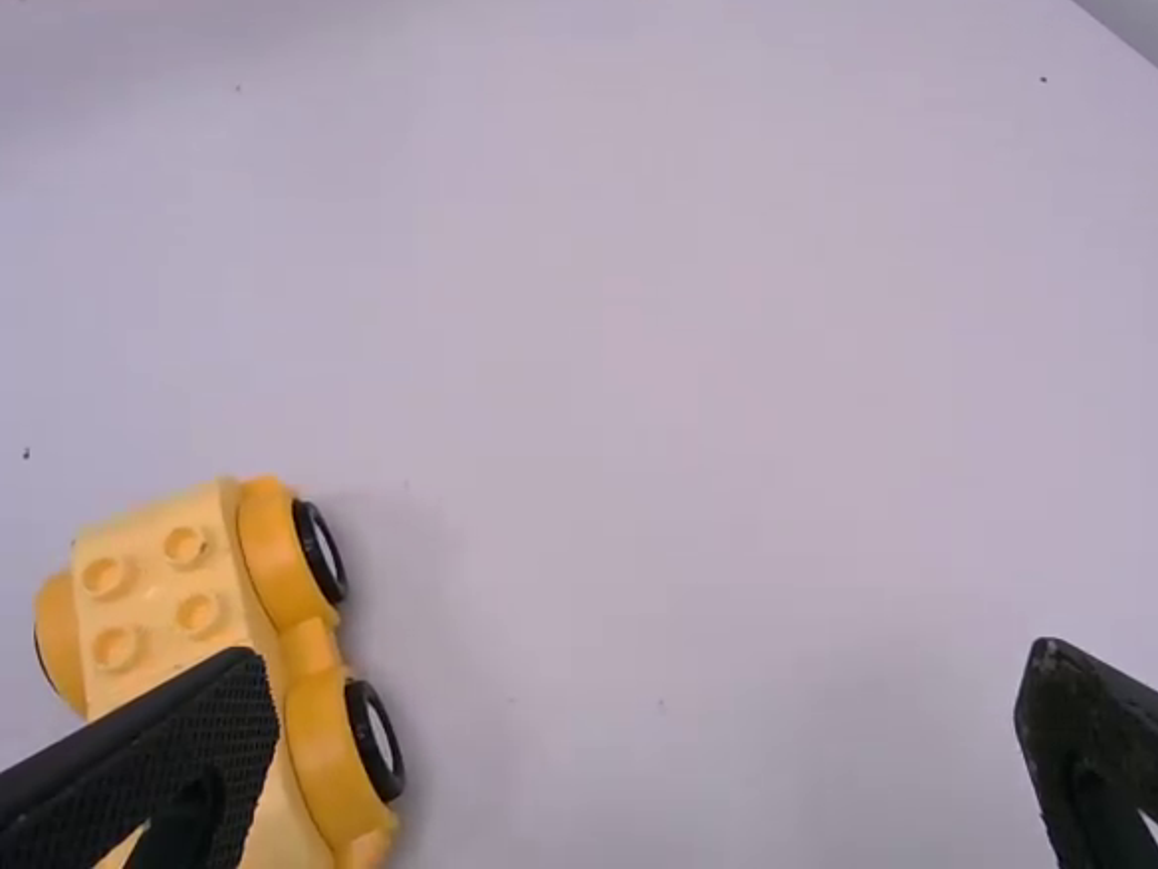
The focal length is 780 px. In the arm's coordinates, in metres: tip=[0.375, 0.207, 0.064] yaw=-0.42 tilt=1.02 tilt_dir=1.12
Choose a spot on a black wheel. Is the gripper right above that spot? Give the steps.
Black wheel: pixel (367, 719)
Going straight down, the gripper lands at: (625, 786)
Gap right in the image ≈ -0.055 m
Gap up in the image ≈ 0.010 m
Image right, in the arm's axes = (cos(yaw), sin(yaw)) = (cos(-0.42), sin(-0.42)) = (0.913, -0.408)
Image up, in the arm's axes = (-sin(yaw), cos(yaw)) = (0.408, 0.913)
Move = gap right · image right + gap up · image up = -0.055 · (0.913, -0.408) + 0.010 · (0.408, 0.913) = (-0.046, 0.032) m
Goal = tip + move = (0.375, 0.207) + (-0.046, 0.032) = (0.329, 0.239) m
Distance to move = √((-0.046)² + 0.032²) = 0.056 m
Lined up (within 0.02 m)? 0.056 ≥ 0.02, so no
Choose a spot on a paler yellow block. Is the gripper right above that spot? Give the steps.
Paler yellow block: pixel (231, 562)
Going straight down, the gripper lands at: (625, 786)
Gap right in the image ≈ -0.084 m
Gap up in the image ≈ 0.038 m
Image right, in the arm's axes = (cos(yaw), sin(yaw)) = (cos(-0.42), sin(-0.42)) = (0.913, -0.408)
Image up, in the arm's axes = (-sin(yaw), cos(yaw)) = (0.408, 0.913)
Move = gap right · image right + gap up · image up = -0.084 · (0.913, -0.408) + 0.038 · (0.408, 0.913) = (-0.061, 0.069) m
Goal = tip + move = (0.375, 0.207) + (-0.061, 0.069) = (0.314, 0.276) m
Distance to move = √((-0.061)² + 0.069²) = 0.092 m
Lined up (within 0.02 m)? 0.092 ≥ 0.02, so no
